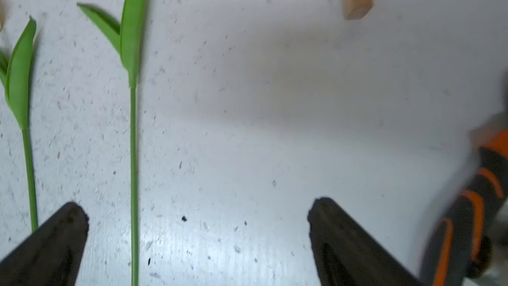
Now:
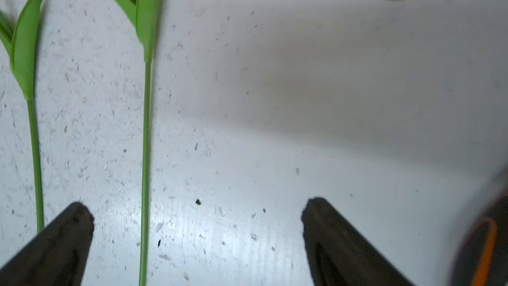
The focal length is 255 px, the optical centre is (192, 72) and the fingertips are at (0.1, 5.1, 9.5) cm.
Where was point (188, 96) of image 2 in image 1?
[172, 117]
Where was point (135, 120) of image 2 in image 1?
[123, 143]
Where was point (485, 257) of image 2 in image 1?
[443, 255]
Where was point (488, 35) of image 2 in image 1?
[434, 47]
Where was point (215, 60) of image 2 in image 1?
[194, 82]
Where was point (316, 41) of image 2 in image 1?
[284, 59]
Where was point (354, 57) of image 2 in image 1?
[319, 72]
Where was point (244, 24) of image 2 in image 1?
[219, 47]
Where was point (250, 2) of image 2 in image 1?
[224, 27]
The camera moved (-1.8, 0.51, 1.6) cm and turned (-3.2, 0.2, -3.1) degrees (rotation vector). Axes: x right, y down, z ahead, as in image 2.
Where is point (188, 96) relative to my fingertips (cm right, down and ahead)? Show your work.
In image 1: (172, 117)
Lens distortion: small
Corrected for the turn = (172, 117) rotated by (3.2, -0.2, 3.1) degrees = (169, 101)
Disparity in x = 169 − 188 = -19 px
Pixels from centre = 169 − 192 = -23 px
Depth = (focal length × move right − pixels from centre × move ahead) ÷ disparity = (255 × (-1.8) − (-23) × 1.6) ÷ (-19) = (-459 − (-36.8)) ÷ (-19) = -422.2 ÷ (-19) = 22.2 cm
Right of the camera ≈ -0.3 cm
Down from the camera ≈ 1.9 cm
From the fingertips = (right, down, depth) − fingertips = (-0.3, 1.9, 22.2) − (0.1, 5.1, 9.5) = (-0.4, -3.2, 12.7) cm
Between the fingers? no
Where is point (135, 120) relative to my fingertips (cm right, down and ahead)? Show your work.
In image 1: (123, 143)
Lens distortion: small
Corrected for the turn = (123, 143) rotated by (3.2, -0.2, 3.1) degrees = (120, 124)
Disparity in x = 120 − 135 = -15 px
Pixels from centre = 120 − 192 = -72 px
Depth = (focal length × move right − pixels from centre × move ahead) ÷ disparity = (255 × (-1.8) − (-72) × 1.6) ÷ (-15) = (-459 − (-115.2)) ÷ (-15) = -343.8 ÷ (-15) = 22.9 cm
Right of the camera ≈ -5.1 cm
Down from the camera ≈ 4.0 cm
From the fingertips = (right, down, depth) − fingertips = (-5.1, 4.0, 22.9) − (0.1, 5.1, 9.5) = (-5.2, -1.1, 13.4) cm
Between the fingers? no
